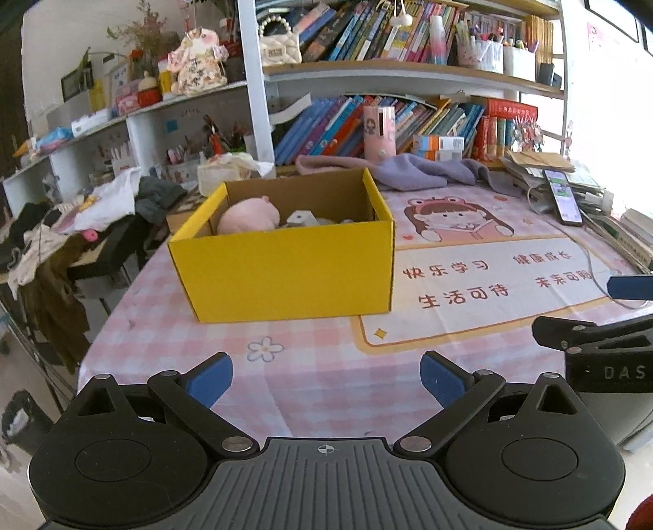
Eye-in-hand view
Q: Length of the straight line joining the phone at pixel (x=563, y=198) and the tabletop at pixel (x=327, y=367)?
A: 67 cm.
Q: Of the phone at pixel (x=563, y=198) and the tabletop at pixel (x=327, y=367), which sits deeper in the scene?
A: The phone.
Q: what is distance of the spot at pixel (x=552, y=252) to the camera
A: 43 cm.
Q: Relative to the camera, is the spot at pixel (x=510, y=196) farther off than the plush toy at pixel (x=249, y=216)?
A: Yep.
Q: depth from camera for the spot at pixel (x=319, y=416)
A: 33 cm.
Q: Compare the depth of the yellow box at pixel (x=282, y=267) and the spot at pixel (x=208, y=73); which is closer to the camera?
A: The yellow box at pixel (x=282, y=267).
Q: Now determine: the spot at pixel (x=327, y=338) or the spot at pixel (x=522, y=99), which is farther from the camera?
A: The spot at pixel (x=522, y=99).
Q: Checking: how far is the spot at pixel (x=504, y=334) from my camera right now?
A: 30 cm.
